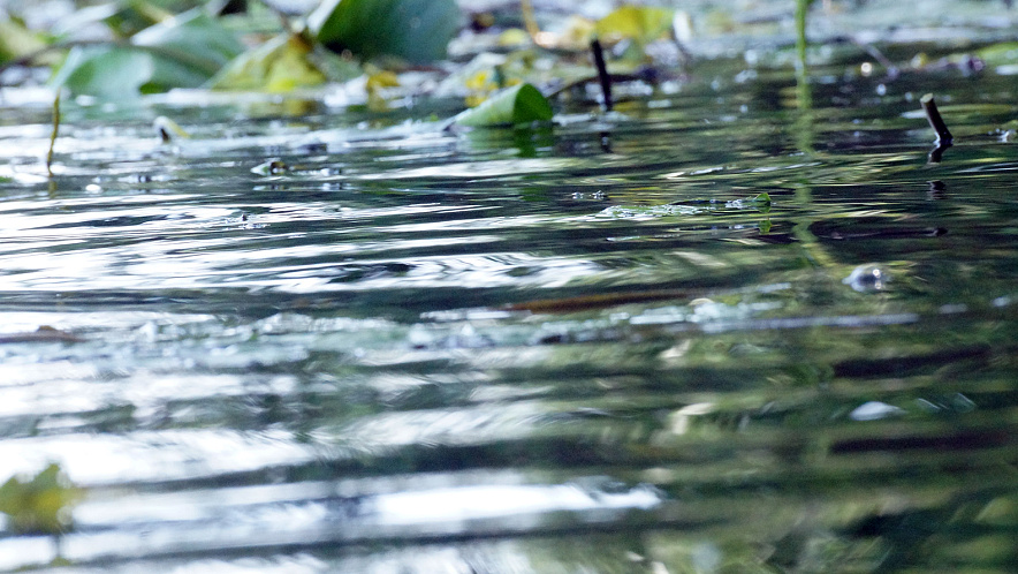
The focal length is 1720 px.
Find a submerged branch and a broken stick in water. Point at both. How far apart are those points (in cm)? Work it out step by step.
Submerged branch: at (53, 134), depth ~ 127.8 cm
Broken stick in water: at (602, 73), depth ~ 151.7 cm
Gap in the image plane ~ 42.7 cm
Depth gap = 151.7 - 127.8 = 23.9 cm
Total distance = sqrt(gap in the image plane**2 + depth gap**2) = sqrt(42.7**2 + 23.9**2) = 48.9 cm
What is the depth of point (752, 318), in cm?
85.3
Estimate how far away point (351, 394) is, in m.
0.820
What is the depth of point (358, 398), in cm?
81.8
